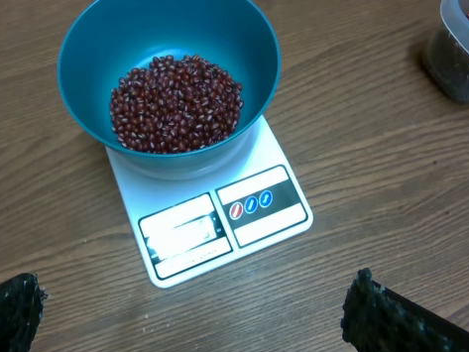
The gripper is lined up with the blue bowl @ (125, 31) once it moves 0.066m to the left and 0.064m up.
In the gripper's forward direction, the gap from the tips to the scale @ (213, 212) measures 0.170m.
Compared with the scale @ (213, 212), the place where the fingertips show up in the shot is lower.
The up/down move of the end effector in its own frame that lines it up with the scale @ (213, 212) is 0.079m down.
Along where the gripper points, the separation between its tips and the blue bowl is 0.248m.
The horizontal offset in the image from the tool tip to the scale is 0.014m to the right.
